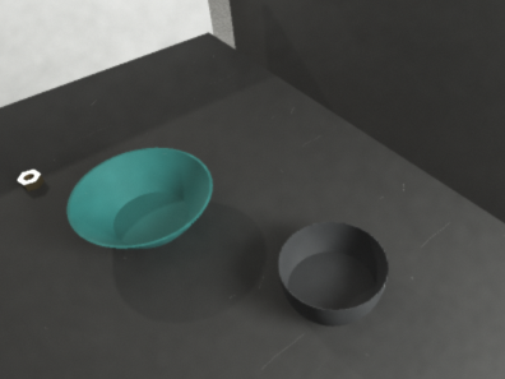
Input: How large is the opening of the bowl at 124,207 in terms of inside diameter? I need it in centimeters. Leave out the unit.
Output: 21
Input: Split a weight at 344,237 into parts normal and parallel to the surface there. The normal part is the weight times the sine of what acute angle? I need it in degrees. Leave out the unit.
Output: 8
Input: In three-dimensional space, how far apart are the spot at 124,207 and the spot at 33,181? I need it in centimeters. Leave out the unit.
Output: 18
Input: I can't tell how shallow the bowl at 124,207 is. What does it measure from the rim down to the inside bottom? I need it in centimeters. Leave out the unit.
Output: 6
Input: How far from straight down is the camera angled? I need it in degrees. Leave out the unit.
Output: 47
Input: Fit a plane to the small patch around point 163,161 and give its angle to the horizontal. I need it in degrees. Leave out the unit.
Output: 53
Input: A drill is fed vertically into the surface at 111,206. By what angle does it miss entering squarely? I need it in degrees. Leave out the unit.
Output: 49
